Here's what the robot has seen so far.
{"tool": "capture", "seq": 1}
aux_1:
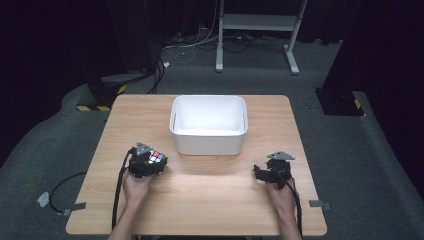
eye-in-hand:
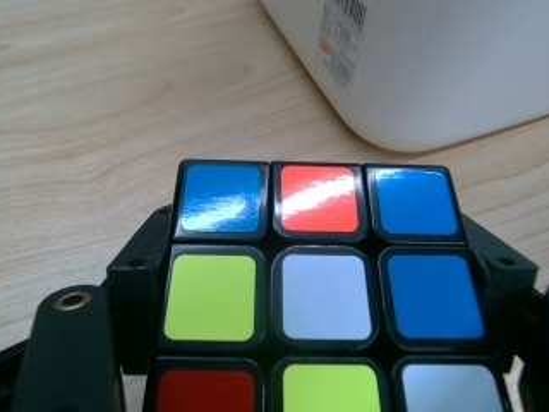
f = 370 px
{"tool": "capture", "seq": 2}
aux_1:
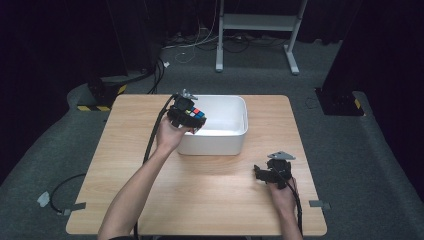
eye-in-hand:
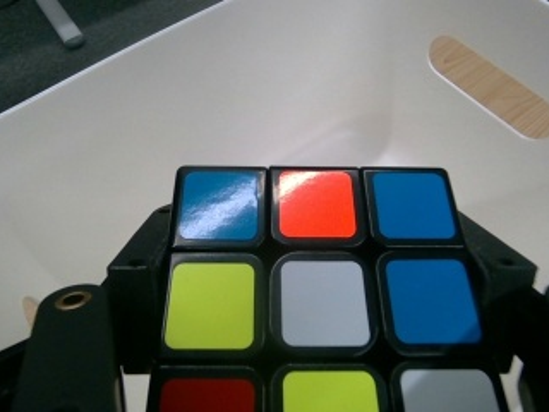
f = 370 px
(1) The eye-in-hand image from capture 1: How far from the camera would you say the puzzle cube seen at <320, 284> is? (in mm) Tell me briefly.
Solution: Looks like 72 millimetres.
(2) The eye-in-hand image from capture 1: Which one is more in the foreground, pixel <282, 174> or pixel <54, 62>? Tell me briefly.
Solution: Should be pixel <282, 174>.
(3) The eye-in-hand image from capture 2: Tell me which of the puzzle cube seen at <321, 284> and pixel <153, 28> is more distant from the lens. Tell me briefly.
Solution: pixel <153, 28>
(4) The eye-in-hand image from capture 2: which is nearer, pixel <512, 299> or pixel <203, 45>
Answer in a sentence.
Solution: That would be pixel <512, 299>.
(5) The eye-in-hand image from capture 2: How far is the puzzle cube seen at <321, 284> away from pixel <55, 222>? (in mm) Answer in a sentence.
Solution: I get 162 millimetres.
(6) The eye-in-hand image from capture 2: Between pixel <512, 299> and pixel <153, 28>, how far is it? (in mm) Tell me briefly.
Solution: Somewhere around 1498 millimetres.
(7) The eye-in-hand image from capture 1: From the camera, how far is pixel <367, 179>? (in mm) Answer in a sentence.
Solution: It's roughly 84 millimetres from the lens.
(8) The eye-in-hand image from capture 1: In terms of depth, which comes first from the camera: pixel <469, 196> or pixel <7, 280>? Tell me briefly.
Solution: Pixel <7, 280>, by the look of it.
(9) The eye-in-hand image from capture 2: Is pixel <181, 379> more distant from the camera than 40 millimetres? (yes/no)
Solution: Yes.
